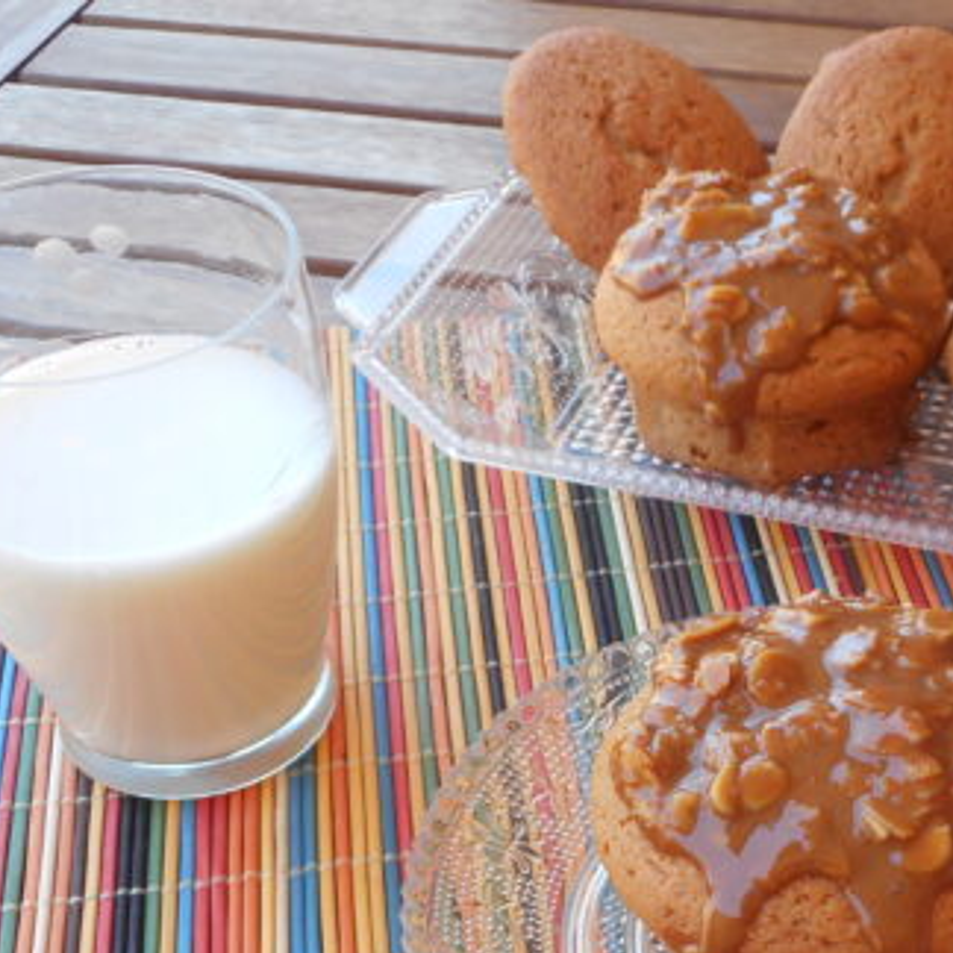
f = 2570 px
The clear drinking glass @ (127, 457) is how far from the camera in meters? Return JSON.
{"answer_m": 0.454}

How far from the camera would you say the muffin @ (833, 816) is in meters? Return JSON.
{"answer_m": 0.413}

